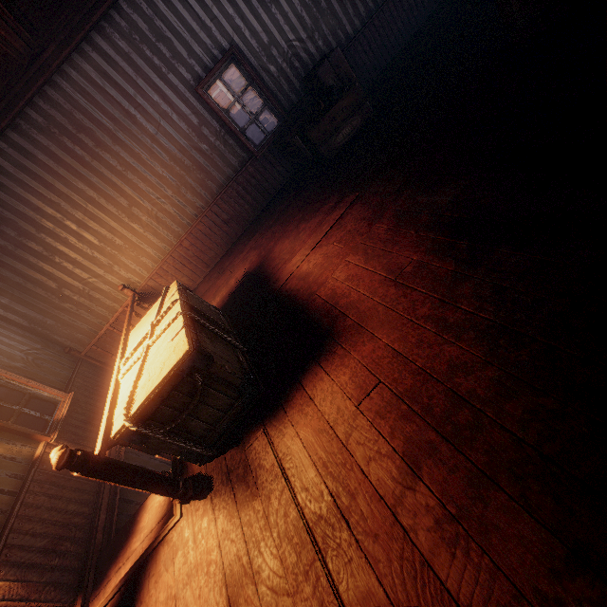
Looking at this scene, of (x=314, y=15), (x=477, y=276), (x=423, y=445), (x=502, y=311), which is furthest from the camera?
(x=314, y=15)

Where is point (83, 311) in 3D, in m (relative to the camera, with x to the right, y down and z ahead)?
(-4.30, 0.16, 5.94)

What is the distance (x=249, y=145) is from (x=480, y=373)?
596cm

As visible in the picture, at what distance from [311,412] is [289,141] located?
5.16m

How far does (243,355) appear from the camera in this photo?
137 inches

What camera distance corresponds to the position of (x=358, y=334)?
257cm

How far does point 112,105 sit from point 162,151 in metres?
0.94

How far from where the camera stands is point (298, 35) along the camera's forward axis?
5.83 metres

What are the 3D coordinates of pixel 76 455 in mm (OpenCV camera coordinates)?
(-1740, 1166, 2324)

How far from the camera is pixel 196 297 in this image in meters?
4.29

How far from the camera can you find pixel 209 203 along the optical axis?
620 cm

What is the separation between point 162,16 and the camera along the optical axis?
4961 mm

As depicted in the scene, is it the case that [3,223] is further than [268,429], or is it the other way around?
[3,223]

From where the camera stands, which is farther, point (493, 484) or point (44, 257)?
point (44, 257)

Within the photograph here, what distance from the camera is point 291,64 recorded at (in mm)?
5953

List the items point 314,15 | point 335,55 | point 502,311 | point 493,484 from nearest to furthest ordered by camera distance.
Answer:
point 493,484
point 502,311
point 335,55
point 314,15

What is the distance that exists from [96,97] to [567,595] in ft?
24.0

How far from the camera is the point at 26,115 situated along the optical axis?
4.71 metres

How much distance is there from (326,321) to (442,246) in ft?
3.97

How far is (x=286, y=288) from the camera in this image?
386cm

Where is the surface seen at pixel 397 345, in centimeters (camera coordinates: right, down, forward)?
(70, 31, 224)

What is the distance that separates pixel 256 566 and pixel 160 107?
656cm

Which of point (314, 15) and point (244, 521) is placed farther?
point (314, 15)
